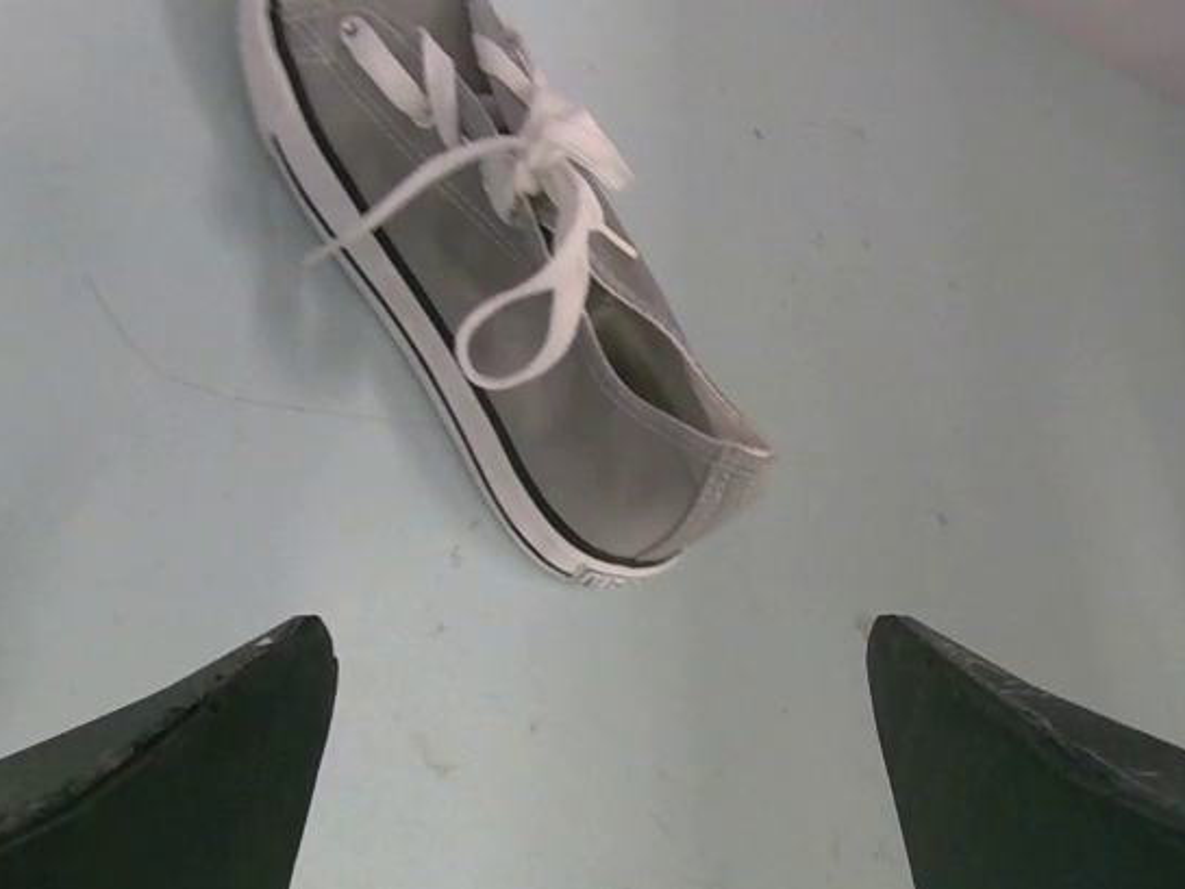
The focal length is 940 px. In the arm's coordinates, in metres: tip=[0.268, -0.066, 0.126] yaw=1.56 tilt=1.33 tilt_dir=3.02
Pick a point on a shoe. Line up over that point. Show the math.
Shoe: pixel (448, 164)
Where the gripper would land: (398, 759)
Gap right in the image ~ -0.016 m (measured in the arm's xy plane; from this camera angle, the point appears right of the landing spot)
Gap up in the image ~ 0.148 m
Image right, in the arm's axes = (cos(yaw), sin(yaw)) = (cos(1.56), sin(1.56)) = (0.011, 1.000)
Image up, in the arm's axes = (-sin(yaw), cos(yaw)) = (-1.000, 0.011)
Move = gap right * image right + gap up * image up = -0.016 * (0.011, 1.000) + 0.148 * (-1.000, 0.011) = (-0.148, -0.014) m
Goal = tip + move = (0.268, -0.066) + (-0.148, -0.014) = (0.120, -0.080) m
Length of the move = sqrt((-0.148)**2 + (-0.014)**2) = 0.149 m
Already lined up (within 0.02 m)? 0.149 >= 0.02, so no
